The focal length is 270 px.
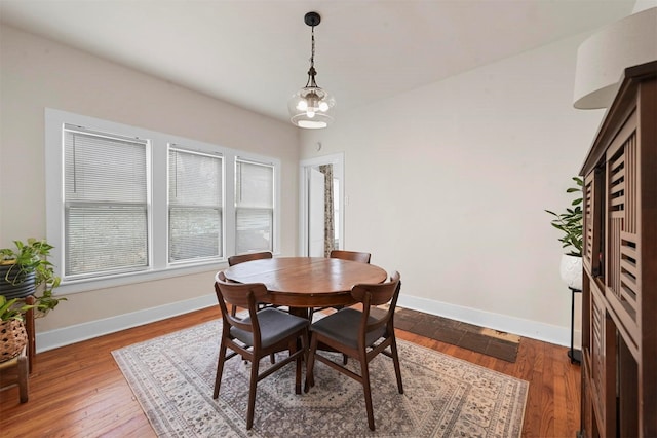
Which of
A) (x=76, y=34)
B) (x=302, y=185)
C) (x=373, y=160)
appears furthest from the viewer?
(x=302, y=185)

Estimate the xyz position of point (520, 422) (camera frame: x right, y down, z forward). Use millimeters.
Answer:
(1127, 1187, 1567)

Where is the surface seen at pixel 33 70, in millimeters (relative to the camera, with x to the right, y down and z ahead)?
(-2610, -1312, 2367)

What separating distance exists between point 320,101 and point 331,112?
0.15 meters

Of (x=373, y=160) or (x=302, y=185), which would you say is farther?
(x=302, y=185)

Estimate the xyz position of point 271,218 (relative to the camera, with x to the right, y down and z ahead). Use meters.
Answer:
(-0.96, -0.01, 4.53)

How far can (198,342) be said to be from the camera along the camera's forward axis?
2535 mm

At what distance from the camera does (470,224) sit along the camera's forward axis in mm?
3014

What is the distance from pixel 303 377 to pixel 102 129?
3078 millimetres

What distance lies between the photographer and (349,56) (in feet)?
8.81

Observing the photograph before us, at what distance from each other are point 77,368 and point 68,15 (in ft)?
9.24

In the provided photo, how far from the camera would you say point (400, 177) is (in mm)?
3559

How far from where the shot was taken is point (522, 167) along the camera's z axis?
2691mm

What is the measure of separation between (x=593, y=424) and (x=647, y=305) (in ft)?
3.17

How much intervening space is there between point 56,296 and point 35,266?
1.88ft

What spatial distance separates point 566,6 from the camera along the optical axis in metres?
2.04

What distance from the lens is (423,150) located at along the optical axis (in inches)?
132

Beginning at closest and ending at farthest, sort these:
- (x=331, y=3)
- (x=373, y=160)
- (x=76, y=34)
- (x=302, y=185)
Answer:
(x=331, y=3) < (x=76, y=34) < (x=373, y=160) < (x=302, y=185)

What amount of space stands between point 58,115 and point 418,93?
12.5 ft

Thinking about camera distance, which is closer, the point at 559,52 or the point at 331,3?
the point at 331,3

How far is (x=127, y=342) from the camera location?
2.55 m

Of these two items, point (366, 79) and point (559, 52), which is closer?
point (559, 52)

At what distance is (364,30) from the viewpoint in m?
2.30
